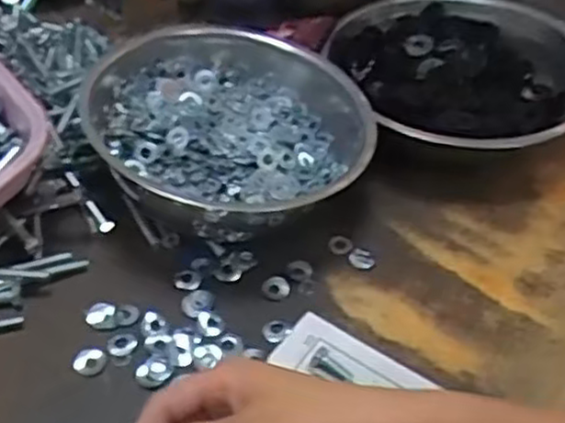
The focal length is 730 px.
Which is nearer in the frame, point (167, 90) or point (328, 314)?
point (328, 314)

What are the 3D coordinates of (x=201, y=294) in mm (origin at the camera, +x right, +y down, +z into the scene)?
(-66, 67, 593)

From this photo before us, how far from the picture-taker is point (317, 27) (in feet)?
2.571

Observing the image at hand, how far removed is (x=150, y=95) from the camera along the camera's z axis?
677mm

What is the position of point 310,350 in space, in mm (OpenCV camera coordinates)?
(21, 106, 561)

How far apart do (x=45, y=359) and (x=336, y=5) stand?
0.542m

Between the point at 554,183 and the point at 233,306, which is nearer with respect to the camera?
the point at 233,306

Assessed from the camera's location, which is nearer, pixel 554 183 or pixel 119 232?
pixel 119 232

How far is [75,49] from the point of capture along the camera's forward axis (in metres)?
0.788

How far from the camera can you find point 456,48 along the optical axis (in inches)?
31.69

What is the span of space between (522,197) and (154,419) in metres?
0.444

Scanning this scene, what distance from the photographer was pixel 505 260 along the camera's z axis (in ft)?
2.123

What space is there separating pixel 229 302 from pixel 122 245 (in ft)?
0.359

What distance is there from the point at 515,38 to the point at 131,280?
49.1cm

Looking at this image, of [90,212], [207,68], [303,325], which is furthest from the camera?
[207,68]

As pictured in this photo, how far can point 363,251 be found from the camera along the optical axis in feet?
2.083

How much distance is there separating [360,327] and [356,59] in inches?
12.19

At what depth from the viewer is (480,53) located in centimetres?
80.9

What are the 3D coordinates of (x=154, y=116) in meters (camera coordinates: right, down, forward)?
(-0.117, -0.088, 0.665)

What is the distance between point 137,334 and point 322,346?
143 mm

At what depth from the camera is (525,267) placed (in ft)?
2.101

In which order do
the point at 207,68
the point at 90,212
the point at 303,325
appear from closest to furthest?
the point at 303,325 < the point at 90,212 < the point at 207,68

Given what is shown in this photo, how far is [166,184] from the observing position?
62.9cm
